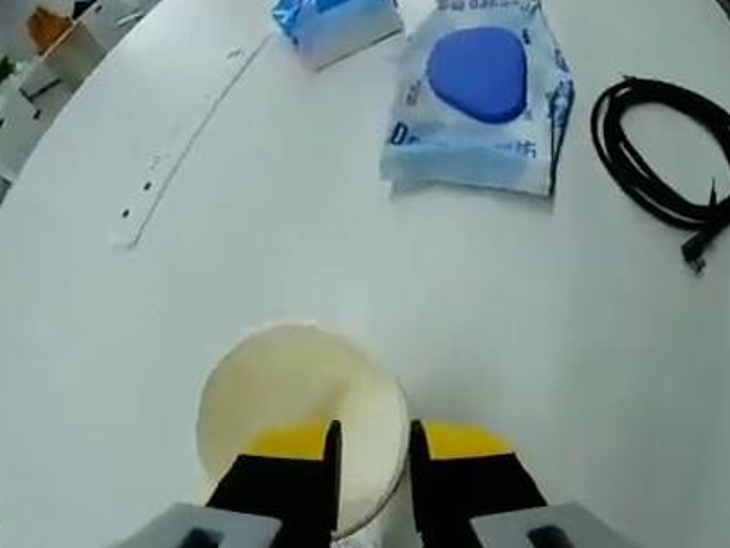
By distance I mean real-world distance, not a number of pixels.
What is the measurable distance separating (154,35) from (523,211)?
79.1 centimetres

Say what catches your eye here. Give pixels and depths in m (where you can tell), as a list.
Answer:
- thin white strip [164, 154]: 0.341 m
- white table [410, 300]: 0.206 m
- cream paper cup [298, 408]
- coiled black cable [676, 155]
- blue lid [478, 110]: 0.229 m
- blue tissue pack [334, 9]: 0.280 m

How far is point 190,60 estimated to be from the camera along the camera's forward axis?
43.4cm

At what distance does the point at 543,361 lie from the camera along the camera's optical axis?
17.1 centimetres

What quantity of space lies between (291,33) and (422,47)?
12.7 cm

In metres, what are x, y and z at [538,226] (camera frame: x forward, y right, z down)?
(0.199, 0.098, -0.026)

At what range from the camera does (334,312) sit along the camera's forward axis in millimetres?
216

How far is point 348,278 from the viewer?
0.727 ft

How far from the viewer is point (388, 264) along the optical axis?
0.218 meters

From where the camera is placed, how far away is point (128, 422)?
8.89 inches

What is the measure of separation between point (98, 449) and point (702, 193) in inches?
18.68

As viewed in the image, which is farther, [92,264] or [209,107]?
[209,107]

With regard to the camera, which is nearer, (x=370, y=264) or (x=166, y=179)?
(x=370, y=264)

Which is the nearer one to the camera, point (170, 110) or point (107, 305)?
point (107, 305)

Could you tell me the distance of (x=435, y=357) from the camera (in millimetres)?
189

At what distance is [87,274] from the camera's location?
306 mm

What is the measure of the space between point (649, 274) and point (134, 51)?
2.896 ft

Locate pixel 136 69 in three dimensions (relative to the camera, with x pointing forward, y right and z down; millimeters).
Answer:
(511, -413, -349)
